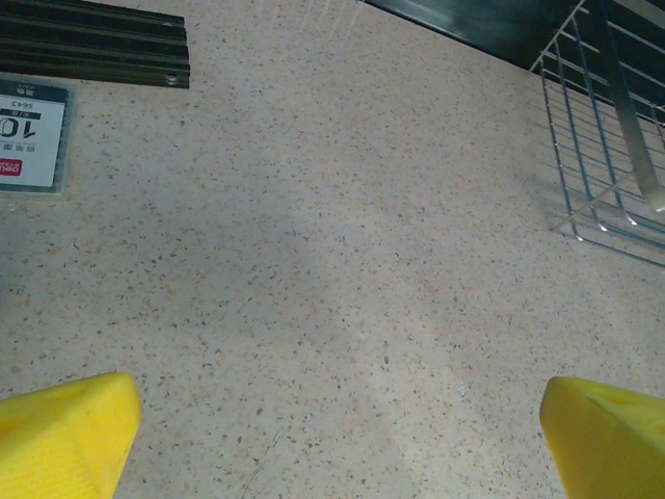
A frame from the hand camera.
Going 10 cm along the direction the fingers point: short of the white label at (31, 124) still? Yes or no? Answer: yes
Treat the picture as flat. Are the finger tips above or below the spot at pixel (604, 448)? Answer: above
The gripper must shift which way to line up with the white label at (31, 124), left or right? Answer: left
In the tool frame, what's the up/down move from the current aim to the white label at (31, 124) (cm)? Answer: up 2.8 cm
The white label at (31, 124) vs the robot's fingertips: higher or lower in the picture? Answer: higher
